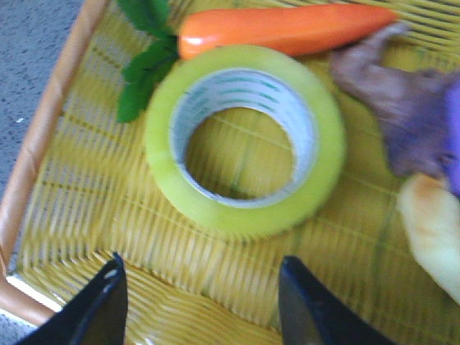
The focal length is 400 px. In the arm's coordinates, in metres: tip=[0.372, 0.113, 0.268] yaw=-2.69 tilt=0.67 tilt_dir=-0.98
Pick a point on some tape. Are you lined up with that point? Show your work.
Tape: pixel (258, 79)
Spot straight below the gripper: (227, 294)
Error right in the picture: about 0.027 m
Error up in the picture: about 0.124 m
Picture right, in the arm's axes = (cos(yaw), sin(yaw)) = (cos(-2.69), sin(-2.69)) = (-0.900, -0.436)
Picture up, in the arm's axes = (-sin(yaw), cos(yaw)) = (0.436, -0.900)
Move = error right * picture right + error up * picture up = 0.027 * (-0.900, -0.436) + 0.124 * (0.436, -0.900) = (0.030, -0.123) m
Goal = tip + move = (0.372, 0.113) + (0.030, -0.123) = (0.402, -0.010) m
Length of the move = sqrt(0.030^2 + (-0.123)^2) = 0.127 m
Lined up (within 0.02 m)? 0.127 >= 0.02, so no
